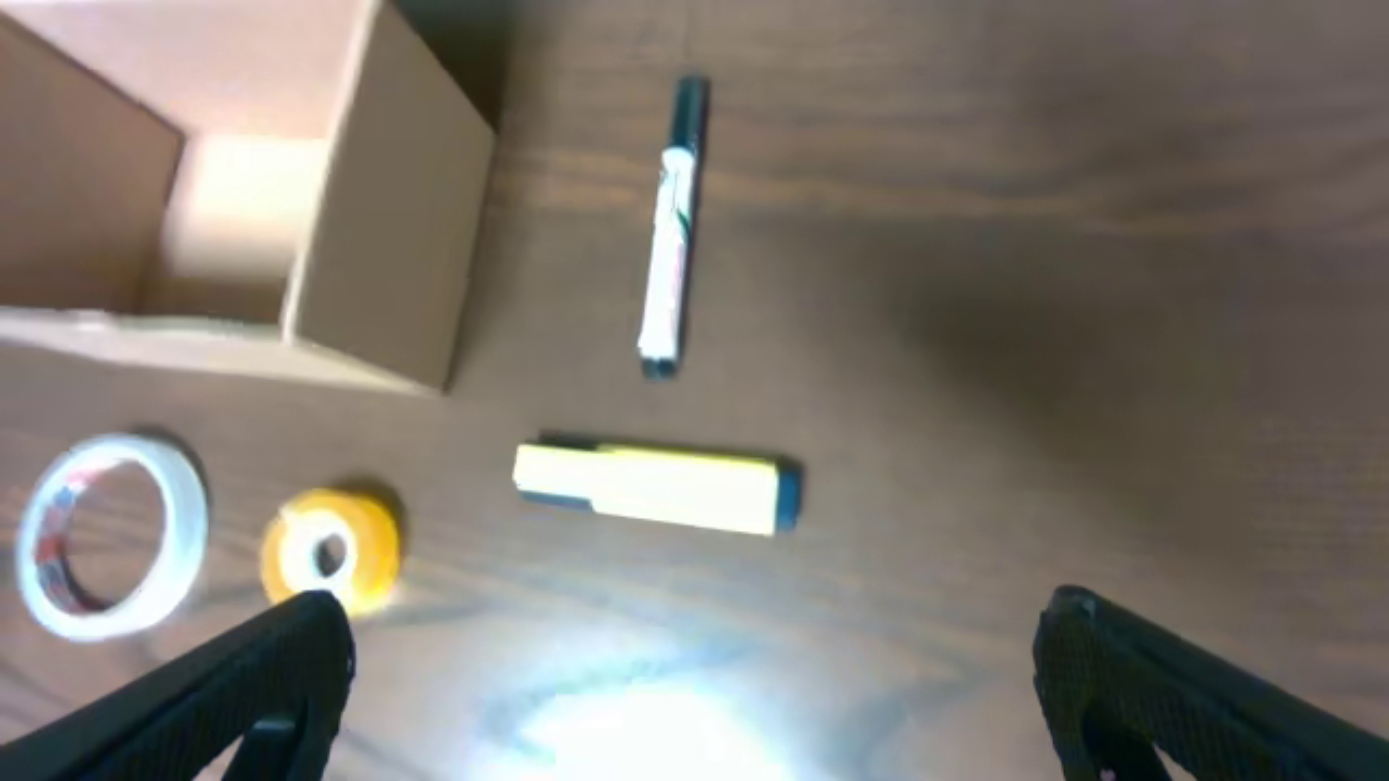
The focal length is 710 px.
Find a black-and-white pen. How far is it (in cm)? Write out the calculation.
Pixel: (669, 226)
Edge pixels: (657, 379), (690, 75)
Apparent size = √((690 − 657)² + (379 − 75)²) = 306 px
True size ≈ 14.2 cm
Distance from the camera = focal length × true size ÷ apparent size = 710 × 14.2 ÷ 306 = 32.9 cm
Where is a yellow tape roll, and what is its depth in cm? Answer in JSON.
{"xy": [333, 545], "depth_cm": 31.9}
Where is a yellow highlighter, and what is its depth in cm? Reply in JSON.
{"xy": [656, 489], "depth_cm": 28.3}
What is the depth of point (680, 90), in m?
0.325
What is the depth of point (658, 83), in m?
0.334
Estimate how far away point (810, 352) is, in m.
0.295
